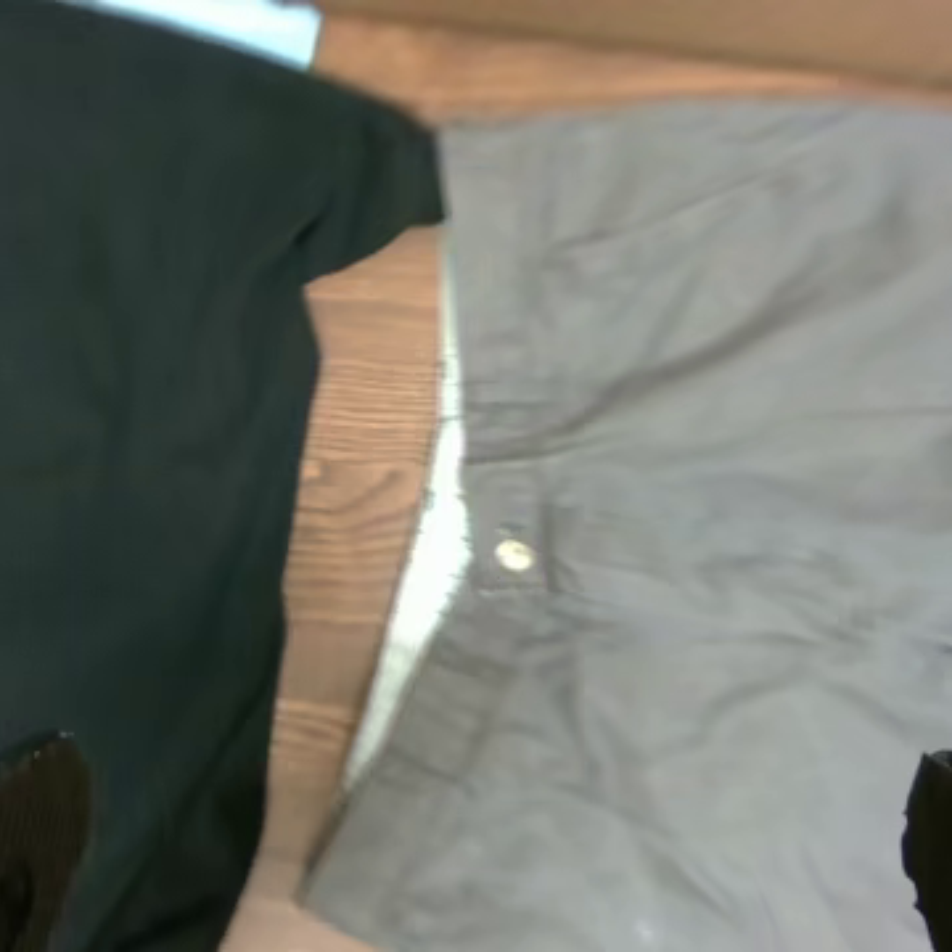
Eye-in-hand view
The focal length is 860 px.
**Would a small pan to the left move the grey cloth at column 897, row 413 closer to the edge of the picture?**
Yes.

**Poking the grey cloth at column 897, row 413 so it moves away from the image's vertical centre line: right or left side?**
Left.

